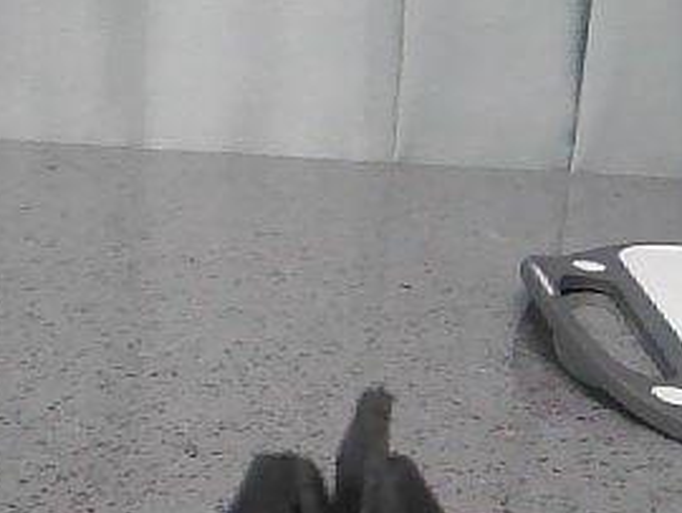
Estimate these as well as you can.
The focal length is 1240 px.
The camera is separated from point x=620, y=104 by 80cm.
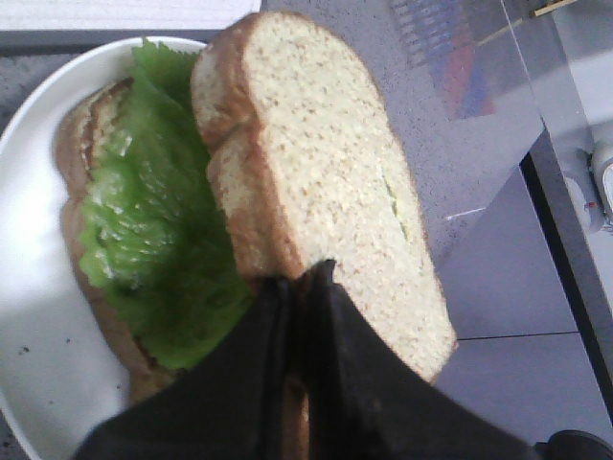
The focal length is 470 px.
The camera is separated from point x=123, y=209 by 15cm.
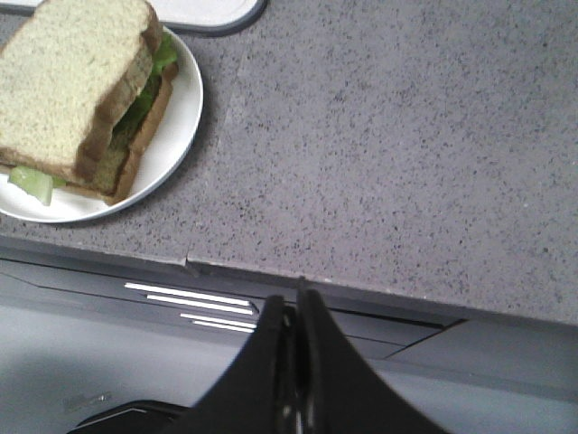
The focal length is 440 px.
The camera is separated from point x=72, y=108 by 27cm.
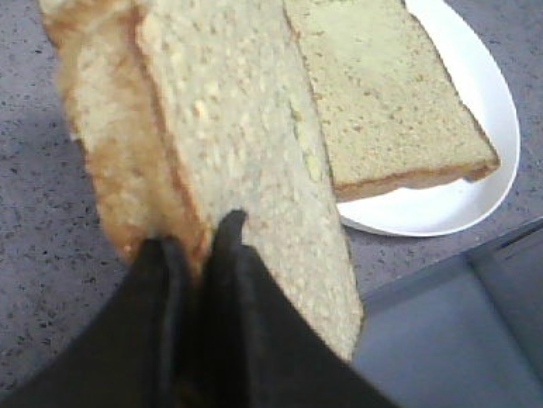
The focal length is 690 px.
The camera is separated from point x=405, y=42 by 40cm.
